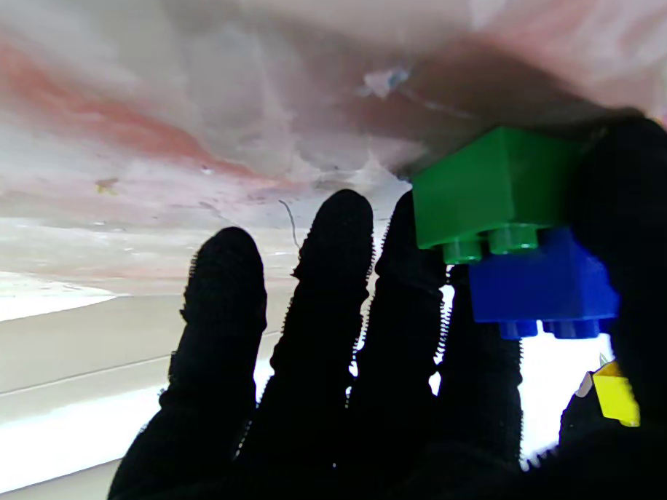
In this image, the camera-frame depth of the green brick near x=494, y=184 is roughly 76 millimeters.
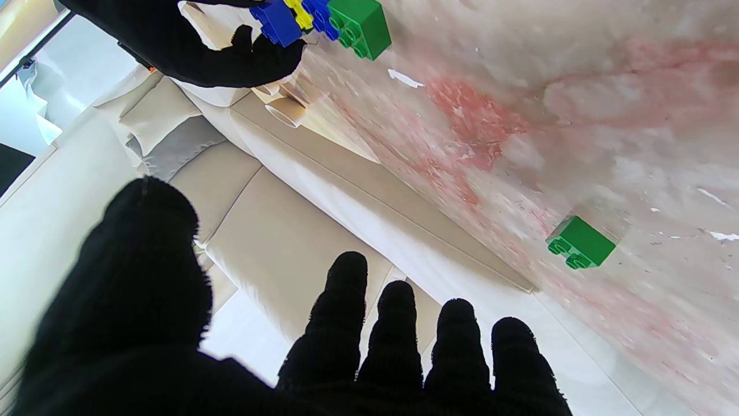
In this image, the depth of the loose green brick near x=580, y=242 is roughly 216 millimeters.
